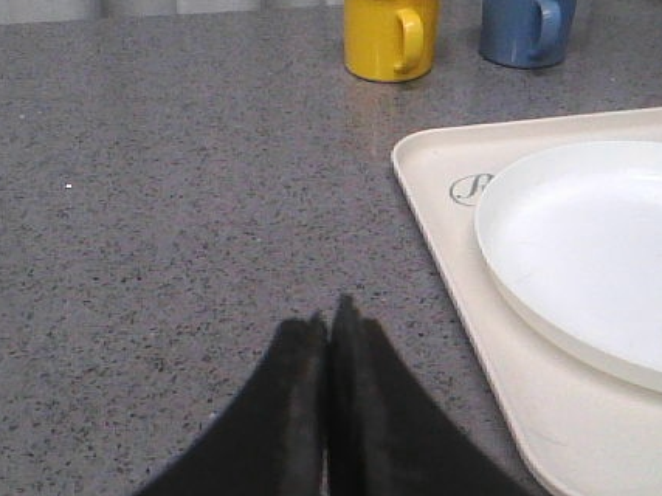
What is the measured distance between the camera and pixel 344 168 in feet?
1.524

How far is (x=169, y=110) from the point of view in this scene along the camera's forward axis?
0.531 m

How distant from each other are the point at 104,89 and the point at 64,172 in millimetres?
121

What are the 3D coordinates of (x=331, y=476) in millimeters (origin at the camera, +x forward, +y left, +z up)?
(112, 0, -33)

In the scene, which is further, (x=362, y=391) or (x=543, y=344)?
(x=543, y=344)

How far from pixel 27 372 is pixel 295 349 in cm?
25.6

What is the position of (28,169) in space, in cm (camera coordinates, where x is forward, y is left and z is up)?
(46.5, 18.5, 4.8)

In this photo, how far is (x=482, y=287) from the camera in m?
0.368

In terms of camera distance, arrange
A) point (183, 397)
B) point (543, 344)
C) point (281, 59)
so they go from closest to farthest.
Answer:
point (183, 397)
point (543, 344)
point (281, 59)

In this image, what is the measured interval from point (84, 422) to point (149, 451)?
0.106 feet

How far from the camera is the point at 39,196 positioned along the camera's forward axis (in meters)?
0.441

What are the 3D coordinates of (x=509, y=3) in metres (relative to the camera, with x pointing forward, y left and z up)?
(0.556, -0.132, 0.181)

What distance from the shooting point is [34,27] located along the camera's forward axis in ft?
2.182

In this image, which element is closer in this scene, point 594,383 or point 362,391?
point 362,391

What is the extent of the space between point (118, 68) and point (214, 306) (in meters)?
0.306

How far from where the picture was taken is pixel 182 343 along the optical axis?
1.124ft

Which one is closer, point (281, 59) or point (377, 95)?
point (377, 95)

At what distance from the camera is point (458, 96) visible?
0.546m

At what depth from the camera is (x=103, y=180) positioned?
455mm

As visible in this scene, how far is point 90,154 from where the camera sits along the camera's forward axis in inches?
18.93

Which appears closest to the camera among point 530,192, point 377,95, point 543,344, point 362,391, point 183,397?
point 362,391

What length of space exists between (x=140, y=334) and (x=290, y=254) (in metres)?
0.088

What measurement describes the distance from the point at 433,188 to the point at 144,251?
16.7cm
